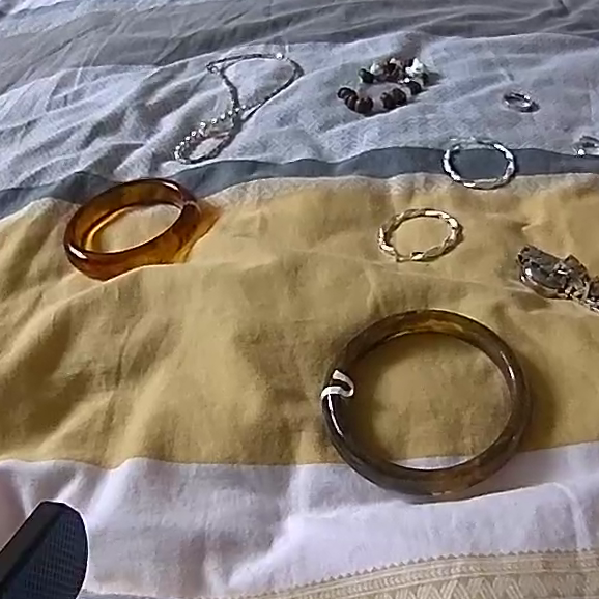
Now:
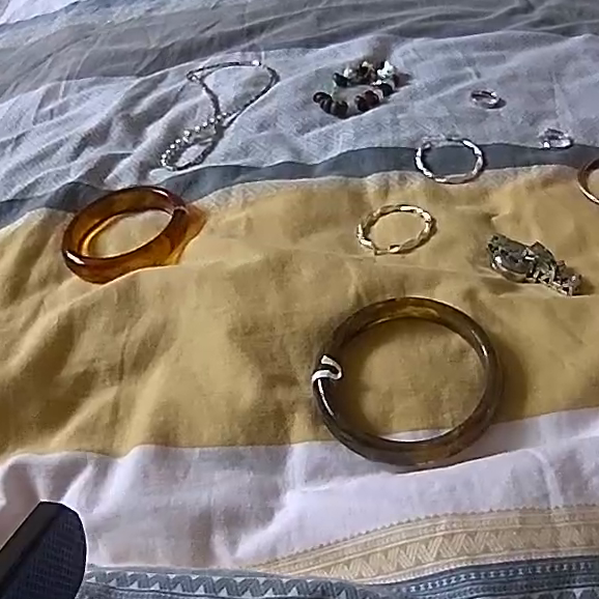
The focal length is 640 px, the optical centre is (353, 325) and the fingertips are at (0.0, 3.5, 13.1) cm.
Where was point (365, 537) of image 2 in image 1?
[372, 574]
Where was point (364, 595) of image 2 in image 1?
out of view
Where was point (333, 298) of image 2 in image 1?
[349, 307]
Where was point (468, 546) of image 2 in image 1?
[486, 592]
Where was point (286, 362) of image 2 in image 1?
[295, 374]
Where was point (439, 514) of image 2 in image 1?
[455, 554]
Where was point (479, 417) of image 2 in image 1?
[503, 445]
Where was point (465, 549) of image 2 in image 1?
[482, 595]
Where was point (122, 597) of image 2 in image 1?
out of view
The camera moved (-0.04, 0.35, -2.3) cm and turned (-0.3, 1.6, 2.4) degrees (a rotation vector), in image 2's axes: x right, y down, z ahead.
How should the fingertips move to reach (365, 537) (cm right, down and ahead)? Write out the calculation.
In image 1: (372, 574)
Lens distortion: too large to triangulate
Depth ≈ 21.4 cm
Right of the camera ≈ 0.4 cm
Down from the camera ≈ 7.4 cm
From the fingertips = (right, down, depth) − fingertips = (0.4, 7.4, 21.4) − (0.0, 3.5, 13.1) = (0.4, 3.9, 8.3) cm
Would the fingertips close on that exact spot? no
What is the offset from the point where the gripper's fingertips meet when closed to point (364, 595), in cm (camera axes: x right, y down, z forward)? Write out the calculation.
In image 1: out of view, so can't triangulate
Depth ≈ 19.1 cm
Right of the camera ≈ 0.3 cm
Down from the camera ≈ 8.6 cm
From the fingertips = (right, down, depth) − fingertips = (0.3, 8.6, 19.1) − (0.0, 3.5, 13.1) = (0.3, 5.1, 6.0) cm
Would the fingertips close on that exact spot? no
